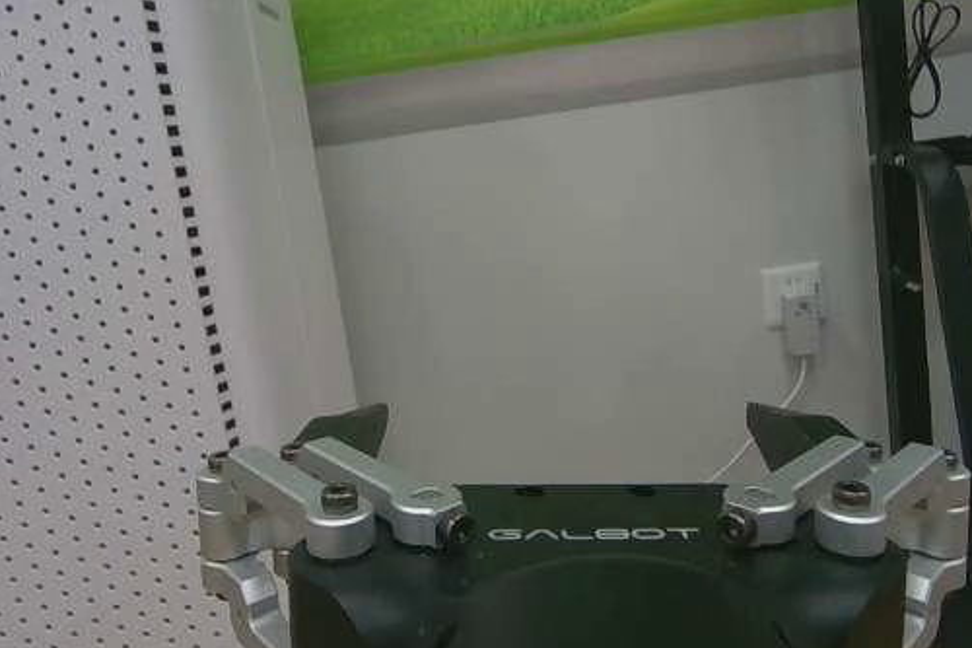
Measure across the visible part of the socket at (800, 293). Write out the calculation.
Actual size ~ 8.2 cm
Opposite edges: (763, 297), (823, 292)
Size in the image = sqrt((823 - 763)**2 + (297 - 292)**2) = 60 px
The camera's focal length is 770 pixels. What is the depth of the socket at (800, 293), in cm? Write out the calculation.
Depth = focal length * actual size / size in the image = 770 * 8.2 / 60 = 105.2 cm
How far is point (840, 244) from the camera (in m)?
1.063
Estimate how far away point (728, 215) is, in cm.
105.6
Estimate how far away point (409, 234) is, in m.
1.056
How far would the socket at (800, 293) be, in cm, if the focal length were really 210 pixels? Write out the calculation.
Depth = focal length * actual size / size in the image = 210 * 8.2 / 60 = 28.7 cm
